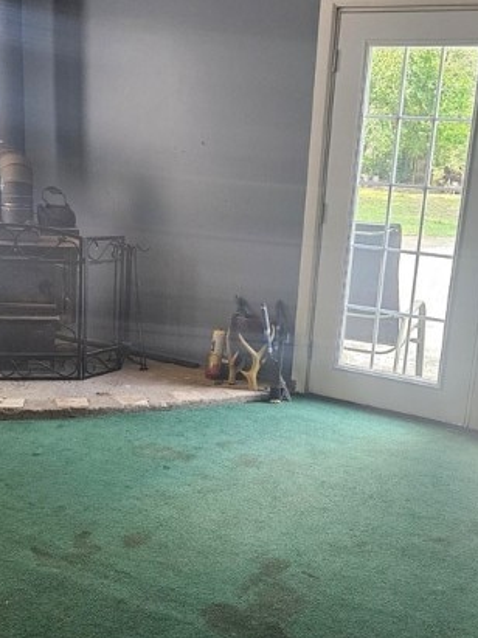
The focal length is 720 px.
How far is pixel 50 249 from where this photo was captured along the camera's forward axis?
404 cm

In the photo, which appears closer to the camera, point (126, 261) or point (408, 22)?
point (408, 22)

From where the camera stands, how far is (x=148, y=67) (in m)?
4.50

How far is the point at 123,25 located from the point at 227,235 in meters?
1.45

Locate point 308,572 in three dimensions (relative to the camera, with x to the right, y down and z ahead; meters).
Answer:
(0.22, 0.82, 2.28)

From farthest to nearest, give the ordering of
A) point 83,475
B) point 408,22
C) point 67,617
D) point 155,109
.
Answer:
1. point 155,109
2. point 408,22
3. point 83,475
4. point 67,617

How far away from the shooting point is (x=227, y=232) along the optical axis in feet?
14.2

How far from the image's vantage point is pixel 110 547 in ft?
7.84

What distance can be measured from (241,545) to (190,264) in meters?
2.37

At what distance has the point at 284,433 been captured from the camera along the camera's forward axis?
3.54m

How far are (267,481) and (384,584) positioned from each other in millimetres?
836

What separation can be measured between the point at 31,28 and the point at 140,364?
2.33 meters

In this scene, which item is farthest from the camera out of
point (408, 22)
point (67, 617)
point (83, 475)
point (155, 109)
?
point (155, 109)

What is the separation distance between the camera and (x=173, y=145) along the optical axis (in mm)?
4476

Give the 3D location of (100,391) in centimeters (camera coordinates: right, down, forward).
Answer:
(-74, 39, 388)

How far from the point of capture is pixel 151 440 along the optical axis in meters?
3.39

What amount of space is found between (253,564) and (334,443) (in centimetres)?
121

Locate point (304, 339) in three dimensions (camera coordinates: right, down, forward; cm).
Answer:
(38, 12, 413)

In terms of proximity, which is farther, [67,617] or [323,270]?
[323,270]

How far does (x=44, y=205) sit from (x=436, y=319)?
2.37m

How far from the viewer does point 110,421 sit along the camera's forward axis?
3609mm

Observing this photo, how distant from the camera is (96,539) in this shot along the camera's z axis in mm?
2438

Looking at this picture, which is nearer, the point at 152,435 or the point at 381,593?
the point at 381,593
